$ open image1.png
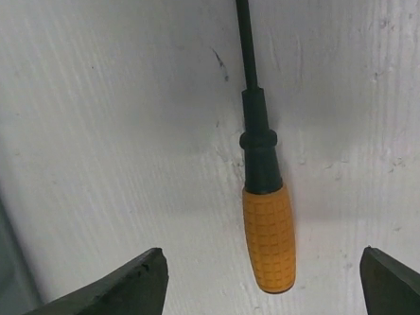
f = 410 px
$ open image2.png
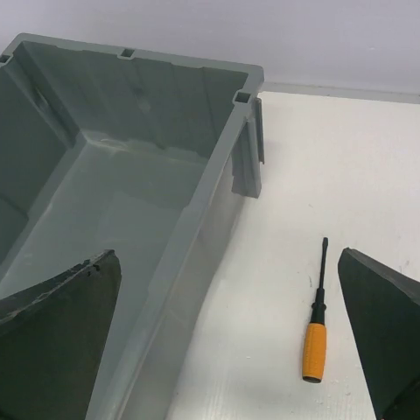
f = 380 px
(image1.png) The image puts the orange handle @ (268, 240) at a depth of 18 centimeters.
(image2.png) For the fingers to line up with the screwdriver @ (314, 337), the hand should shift 8 centimeters to the right.
